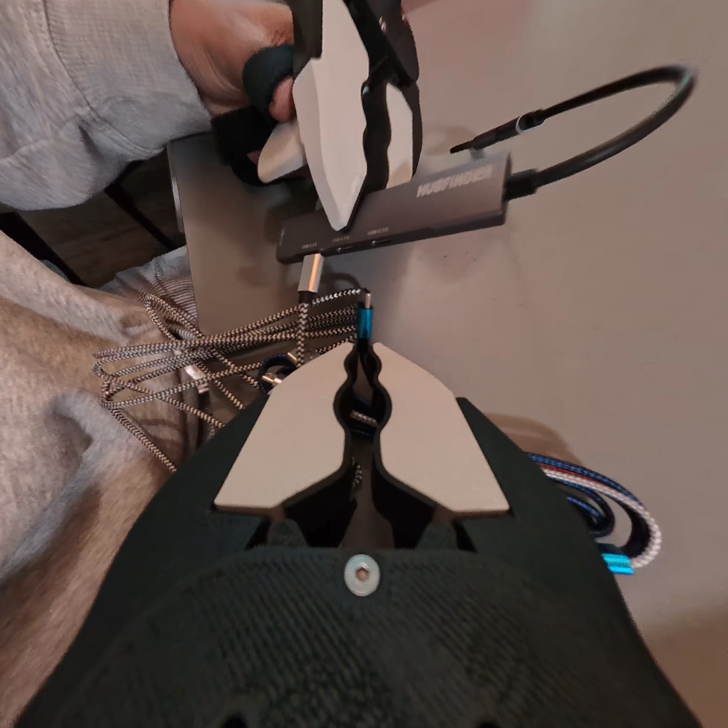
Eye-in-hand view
Which of the two, the spot at pixel (330,258) or the silver plug @ (311,272), is further from the camera? Tell me briefly. It would be the spot at pixel (330,258).
Which of the two, the spot at pixel (30,96) or the spot at pixel (500,192), is further from the camera? Tell me briefly. It would be the spot at pixel (30,96).
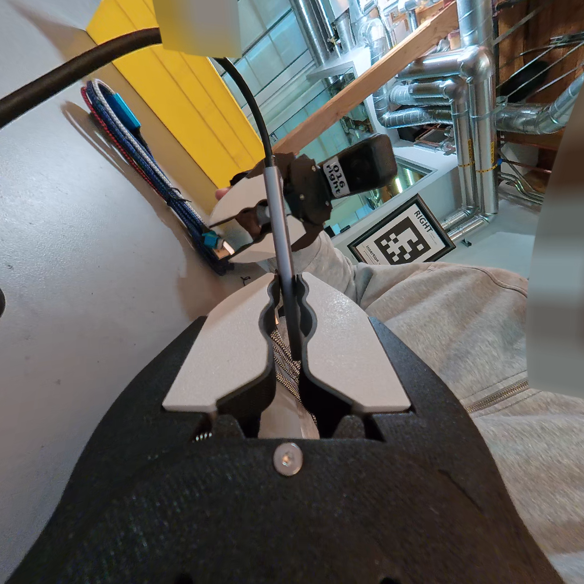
Which of the two, the framed marker sign @ (404,240) or the flat grey hub @ (277,208), is further from the camera? Tell me briefly. It would be the framed marker sign.
Which of the two, the yellow panel @ (177,95) or the spot at pixel (264,308), is further from the camera? Tell me briefly. It would be the yellow panel @ (177,95).
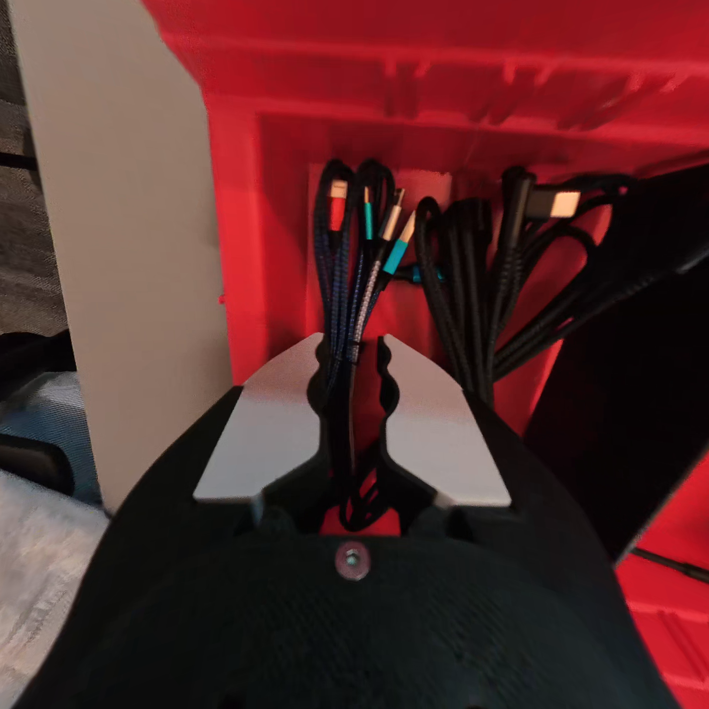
Which of the two, the red plastic bin @ (422,76) or the spot at pixel (56,605), is further from the camera? Tell me briefly. It would be the spot at pixel (56,605).
Which of the two, the spot at pixel (675,420) or the spot at pixel (370,495), is further from the camera? Tell me briefly. It would be the spot at pixel (370,495).
